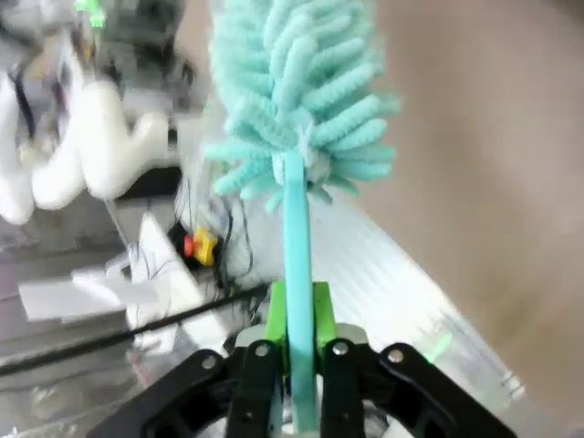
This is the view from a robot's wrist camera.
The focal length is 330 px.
What is the distance between the camera and the spot at pixel x=104, y=107 (centimeters)? Just the number. 58
Need to know the nearer one: the spot at pixel x=384, y=330 or the spot at pixel x=427, y=411. spot at pixel x=427, y=411
I'd like the distance from the camera to the spot at pixel x=315, y=358. [centimeters] Just the number. 11
Is the spot at pixel x=449, y=330 out past 90 cm from the camera? (Y/N) N
From this vantage point, how far off is the spot at pixel x=544, y=233 (centimeters)? Just the number. 31
How far does the spot at pixel x=192, y=313 lie from the point of view of this shot (centimeters)? Just the number. 56
